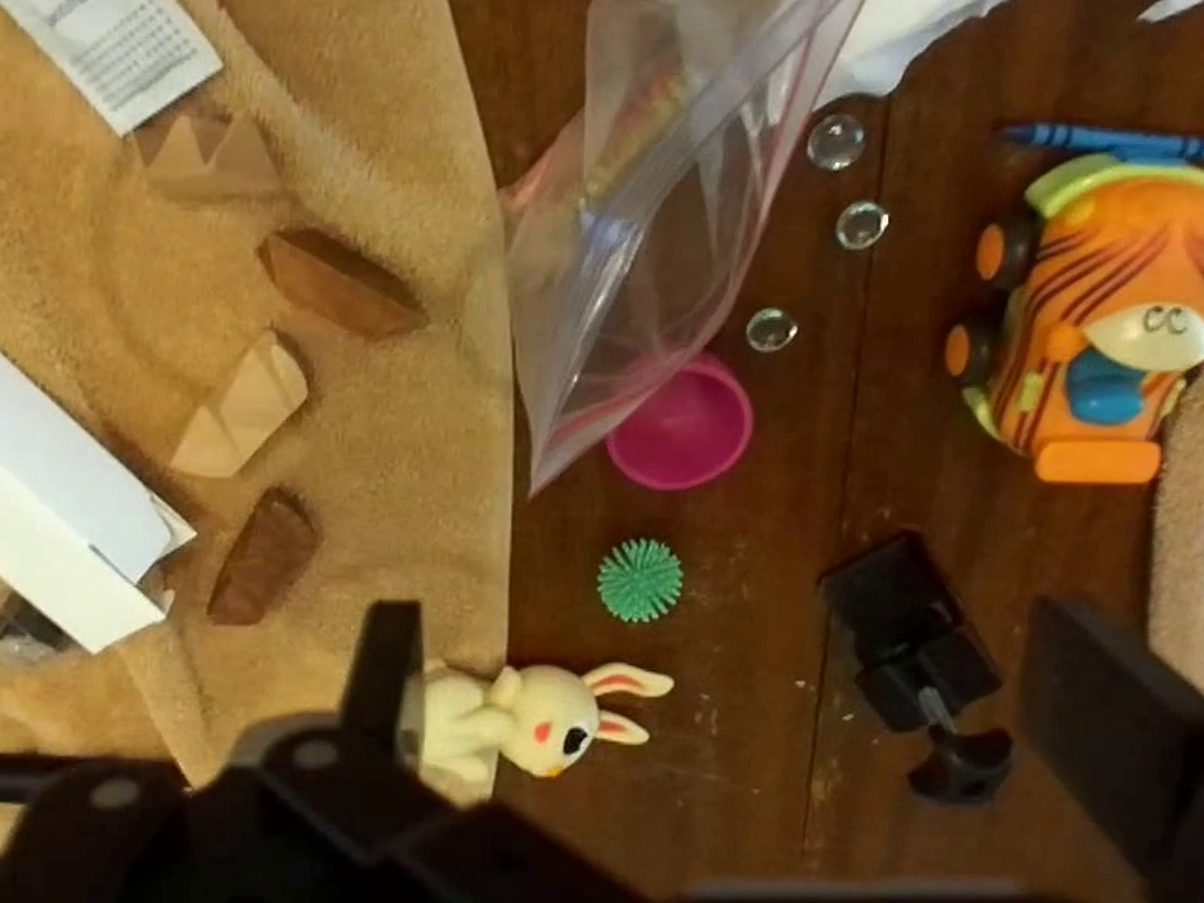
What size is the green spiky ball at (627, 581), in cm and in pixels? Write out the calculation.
Real size ≈ 3.8 cm
Edge pixels: (597, 581), (681, 581)
Size in the image = 681 − 597 = 84 px
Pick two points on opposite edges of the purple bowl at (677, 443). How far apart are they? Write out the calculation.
Real size ≈ 5.8 cm
Edge pixels: (635, 482), (741, 386)
Size in the image = √((741 − 635)² + (482 − 386)²) = 143 px
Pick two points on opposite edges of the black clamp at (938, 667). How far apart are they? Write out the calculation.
Real size ≈ 5.3 cm
Edge pixels: (872, 707), (978, 645)
Size in the image = √((978 − 872)² + (707 − 645)²) = 123 px
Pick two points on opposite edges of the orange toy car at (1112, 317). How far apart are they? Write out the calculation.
Real size ≈ 9.0 cm
Edge pixels: (985, 230), (1194, 373)
Size in the image = √((1194 − 985)² + (373 − 230)²) = 253 px
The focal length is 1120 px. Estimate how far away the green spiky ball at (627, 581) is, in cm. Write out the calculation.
Depth = focal length × real size / size in the image = 1120 × 3.8 / 84 = 50.7 cm
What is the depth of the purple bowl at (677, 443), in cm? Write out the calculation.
Depth = focal length × real size / size in the image = 1120 × 5.8 / 143 = 45.4 cm
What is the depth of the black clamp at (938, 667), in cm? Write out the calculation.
Depth = focal length × real size / size in the image = 1120 × 5.3 / 123 = 48.3 cm
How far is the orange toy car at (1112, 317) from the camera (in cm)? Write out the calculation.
Depth = focal length × real size / size in the image = 1120 × 9.0 / 253 = 39.8 cm
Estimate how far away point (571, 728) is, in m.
0.546
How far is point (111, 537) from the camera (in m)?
0.423
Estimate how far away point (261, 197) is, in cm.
41.3
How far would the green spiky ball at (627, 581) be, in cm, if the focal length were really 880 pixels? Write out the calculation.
Depth = focal length × real size / size in the image = 880 × 3.8 / 84 = 39.8 cm
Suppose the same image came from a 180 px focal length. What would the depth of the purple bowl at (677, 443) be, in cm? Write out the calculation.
Depth = focal length × real size / size in the image = 180 × 5.8 / 143 = 7.3 cm
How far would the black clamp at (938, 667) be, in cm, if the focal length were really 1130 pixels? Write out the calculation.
Depth = focal length × real size / size in the image = 1130 × 5.3 / 123 = 48.7 cm
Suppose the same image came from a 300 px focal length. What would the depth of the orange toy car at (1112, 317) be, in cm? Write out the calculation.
Depth = focal length × real size / size in the image = 300 × 9.0 / 253 = 10.7 cm
